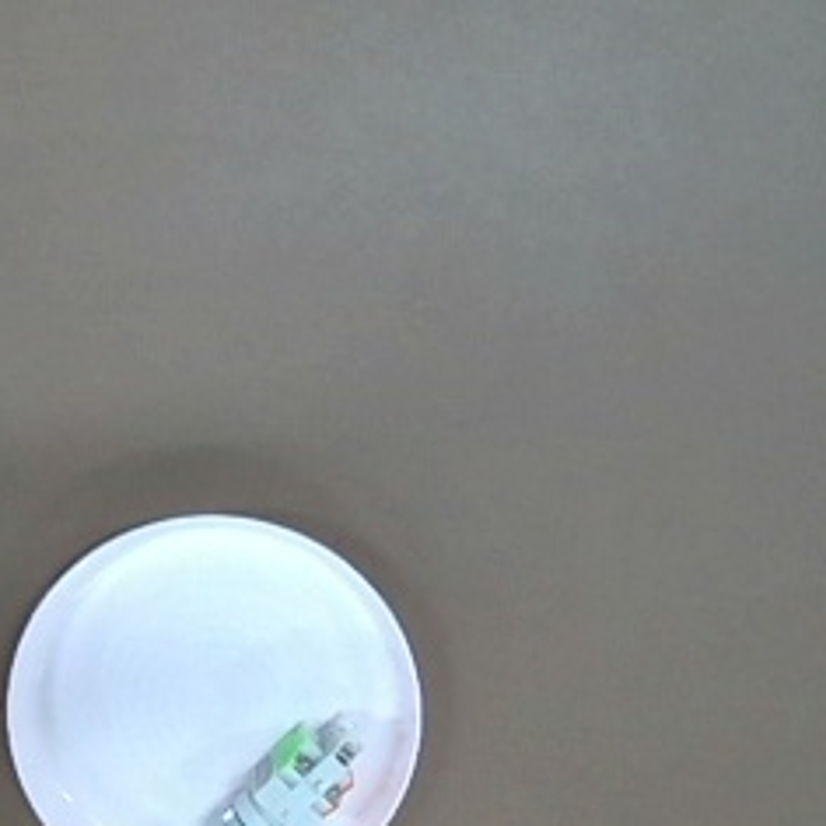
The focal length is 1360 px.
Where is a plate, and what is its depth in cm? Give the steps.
Pixel: (201, 638)
Endpoints: (8, 714), (421, 714)
Span in the image = 421 - 8 = 413 px
True span: about 18.5 cm
Depth = focal length * true span / span in the image = 1360 * 18.5 / 413 = 60.9 cm
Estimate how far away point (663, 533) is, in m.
0.602
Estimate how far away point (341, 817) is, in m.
0.611
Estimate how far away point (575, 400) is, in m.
0.593
